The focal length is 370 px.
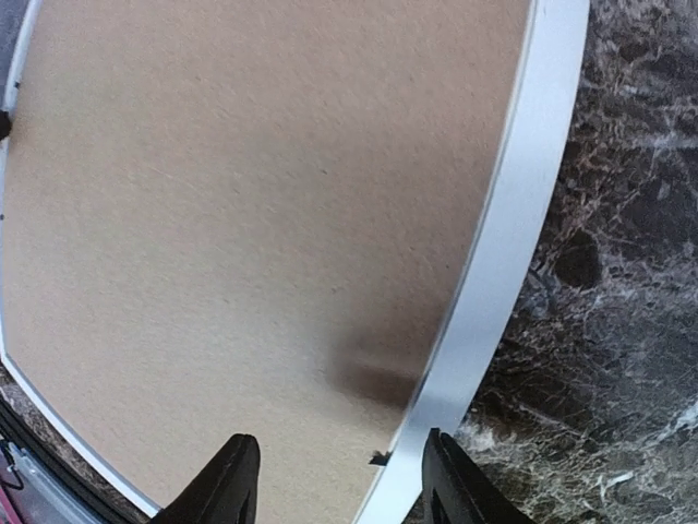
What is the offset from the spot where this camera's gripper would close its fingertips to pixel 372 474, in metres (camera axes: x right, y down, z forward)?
(0.012, 0.029, 0.033)

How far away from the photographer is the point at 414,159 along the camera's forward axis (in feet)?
0.348

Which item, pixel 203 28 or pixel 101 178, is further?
pixel 101 178

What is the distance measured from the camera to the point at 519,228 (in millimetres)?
100

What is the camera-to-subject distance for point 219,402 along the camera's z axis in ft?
0.476

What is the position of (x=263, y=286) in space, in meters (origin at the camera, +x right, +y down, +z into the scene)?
(-0.026, 0.008, 0.129)

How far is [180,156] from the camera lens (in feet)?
0.433

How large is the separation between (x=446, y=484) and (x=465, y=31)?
125 millimetres

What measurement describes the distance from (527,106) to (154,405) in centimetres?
20.1

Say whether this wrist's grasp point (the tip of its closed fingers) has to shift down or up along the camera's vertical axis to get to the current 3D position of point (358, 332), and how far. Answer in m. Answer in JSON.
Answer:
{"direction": "up", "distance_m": 0.029}

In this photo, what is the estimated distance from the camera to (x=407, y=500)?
0.125 metres

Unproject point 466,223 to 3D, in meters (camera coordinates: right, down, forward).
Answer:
(0.037, -0.011, 0.104)

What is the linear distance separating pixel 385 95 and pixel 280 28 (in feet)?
0.151

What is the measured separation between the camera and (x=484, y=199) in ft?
0.334

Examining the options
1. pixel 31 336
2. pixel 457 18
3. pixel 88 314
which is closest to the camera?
pixel 457 18

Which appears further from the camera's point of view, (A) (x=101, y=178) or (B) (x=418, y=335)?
(A) (x=101, y=178)

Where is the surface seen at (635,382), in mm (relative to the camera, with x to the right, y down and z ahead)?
(99, 40, 93)

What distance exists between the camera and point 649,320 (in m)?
0.090

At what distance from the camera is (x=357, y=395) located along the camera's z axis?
124 mm

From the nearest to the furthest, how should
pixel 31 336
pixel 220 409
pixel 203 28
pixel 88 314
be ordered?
1. pixel 203 28
2. pixel 220 409
3. pixel 88 314
4. pixel 31 336

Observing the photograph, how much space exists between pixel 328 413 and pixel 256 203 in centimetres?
7.9

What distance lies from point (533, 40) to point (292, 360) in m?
0.133

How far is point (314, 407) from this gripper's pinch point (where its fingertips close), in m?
0.038

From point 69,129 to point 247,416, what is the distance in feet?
0.570

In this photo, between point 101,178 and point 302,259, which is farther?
point 101,178

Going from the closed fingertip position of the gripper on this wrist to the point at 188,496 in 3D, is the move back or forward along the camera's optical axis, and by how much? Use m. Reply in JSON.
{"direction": "back", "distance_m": 0.032}

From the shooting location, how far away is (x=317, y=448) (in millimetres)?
133
